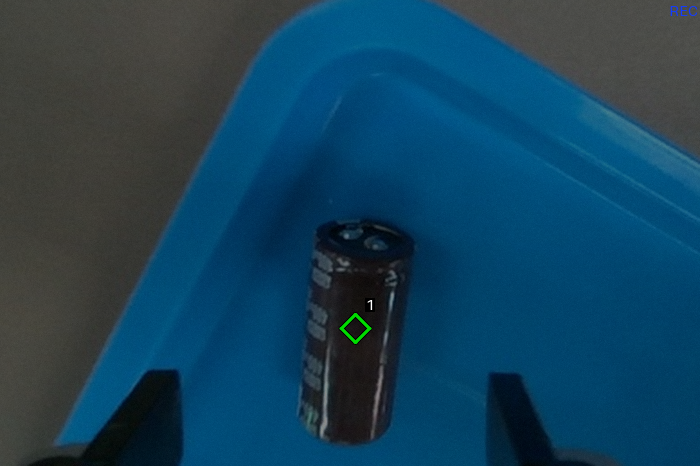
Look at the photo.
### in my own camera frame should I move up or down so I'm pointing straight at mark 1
Up

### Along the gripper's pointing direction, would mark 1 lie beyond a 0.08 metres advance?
Nope

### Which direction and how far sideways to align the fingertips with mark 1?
0.004 metres to the right

